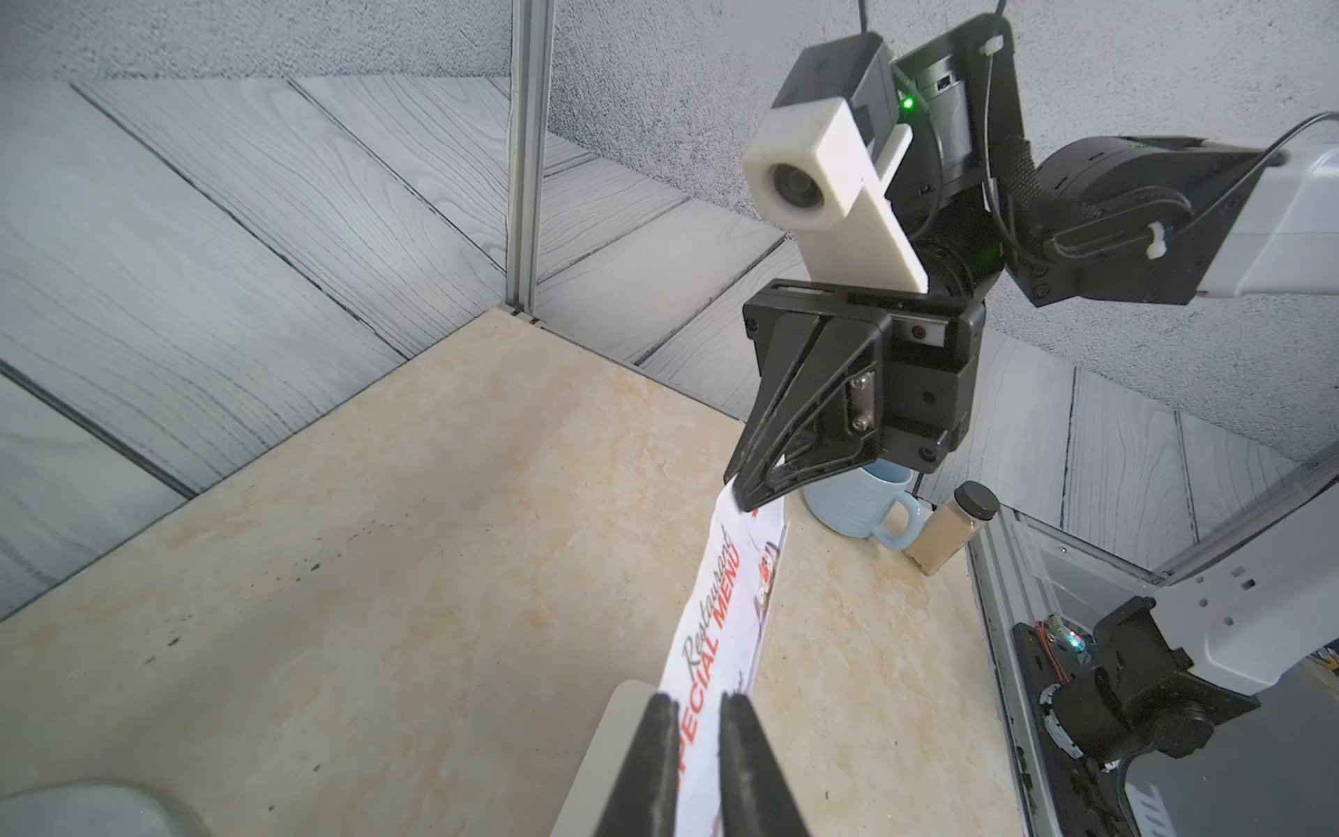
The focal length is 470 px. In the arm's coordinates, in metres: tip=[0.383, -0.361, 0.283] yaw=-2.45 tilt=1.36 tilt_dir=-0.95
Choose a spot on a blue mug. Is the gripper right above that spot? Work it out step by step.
Blue mug: at (862, 498)
Where the gripper would land: (685, 708)
Offset right in the picture ≈ 0.256 m
Offset up in the picture ≈ 0.309 m
Picture right, in the arm's axes = (cos(yaw), sin(yaw)) = (cos(-2.45), sin(-2.45)) = (-0.770, -0.638)
Picture up, in the arm's axes = (-sin(yaw), cos(yaw)) = (0.638, -0.770)
Move = offset right × picture right + offset up × picture up = 0.256 × (-0.770, -0.638) + 0.309 × (0.638, -0.770) = (0.000, -0.401) m
Target = tip + move = (0.383, -0.361) + (0.000, -0.401) = (0.383, -0.762) m
Length of the move = √(0.000² + (-0.401)²) = 0.401 m
Lined up (within 0.02 m)? 0.401 ≥ 0.02, so no
